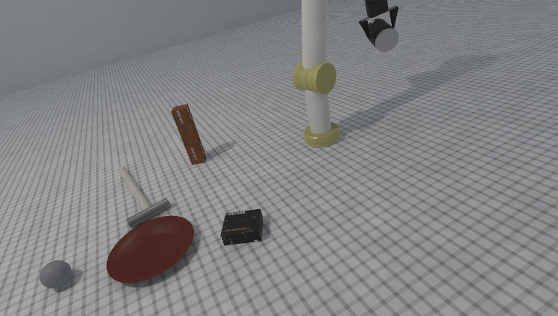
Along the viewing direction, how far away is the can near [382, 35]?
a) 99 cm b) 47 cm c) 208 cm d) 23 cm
a
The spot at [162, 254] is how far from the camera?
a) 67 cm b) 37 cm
a
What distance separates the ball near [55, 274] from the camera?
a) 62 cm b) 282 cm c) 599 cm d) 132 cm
a
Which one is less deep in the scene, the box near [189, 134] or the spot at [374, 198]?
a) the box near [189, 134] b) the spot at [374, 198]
b
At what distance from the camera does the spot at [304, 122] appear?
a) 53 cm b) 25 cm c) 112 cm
c
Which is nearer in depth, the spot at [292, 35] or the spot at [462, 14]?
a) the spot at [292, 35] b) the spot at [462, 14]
b
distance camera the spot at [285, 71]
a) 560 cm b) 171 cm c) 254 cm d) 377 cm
b
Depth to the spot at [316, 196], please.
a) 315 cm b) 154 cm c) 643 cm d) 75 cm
d
